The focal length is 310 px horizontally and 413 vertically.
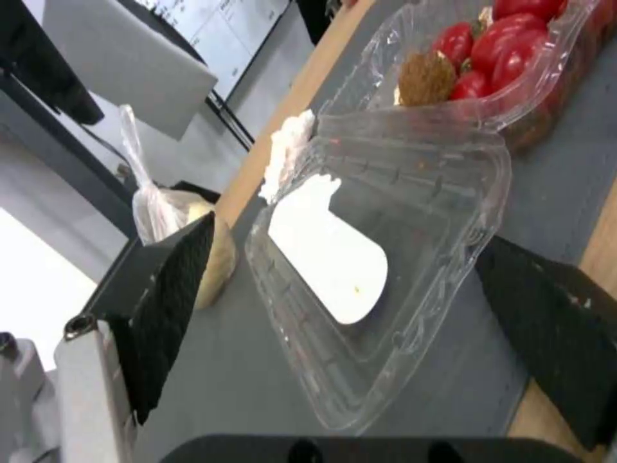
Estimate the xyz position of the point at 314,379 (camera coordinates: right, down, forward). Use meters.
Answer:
(0.004, 0.056, 0.158)

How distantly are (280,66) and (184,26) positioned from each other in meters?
0.944

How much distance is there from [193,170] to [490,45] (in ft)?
9.732

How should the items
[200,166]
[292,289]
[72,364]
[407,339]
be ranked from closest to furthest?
[72,364]
[407,339]
[292,289]
[200,166]

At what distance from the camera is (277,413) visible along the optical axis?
0.167 m

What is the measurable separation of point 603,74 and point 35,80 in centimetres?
94.2

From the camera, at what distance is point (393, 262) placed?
0.515ft

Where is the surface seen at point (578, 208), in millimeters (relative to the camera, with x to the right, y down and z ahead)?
(93, -6, 105)

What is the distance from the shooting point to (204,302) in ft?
1.035

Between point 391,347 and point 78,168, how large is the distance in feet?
2.491

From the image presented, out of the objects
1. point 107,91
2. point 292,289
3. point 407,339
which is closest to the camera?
point 407,339

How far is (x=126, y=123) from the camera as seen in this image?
1.067ft

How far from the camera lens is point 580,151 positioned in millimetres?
115

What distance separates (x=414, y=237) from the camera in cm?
15.5

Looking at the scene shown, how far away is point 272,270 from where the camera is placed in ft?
0.808

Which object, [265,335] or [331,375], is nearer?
[331,375]

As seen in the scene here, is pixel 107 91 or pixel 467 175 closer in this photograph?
pixel 467 175

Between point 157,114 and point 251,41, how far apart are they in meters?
1.370

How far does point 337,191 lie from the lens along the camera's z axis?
0.234 metres

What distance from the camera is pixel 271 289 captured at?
0.238 meters

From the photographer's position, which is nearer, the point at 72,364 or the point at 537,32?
the point at 72,364

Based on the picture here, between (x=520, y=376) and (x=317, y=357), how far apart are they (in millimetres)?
94

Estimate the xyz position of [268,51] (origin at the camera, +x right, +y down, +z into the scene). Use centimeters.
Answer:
(-37.7, -133.8, 305.5)
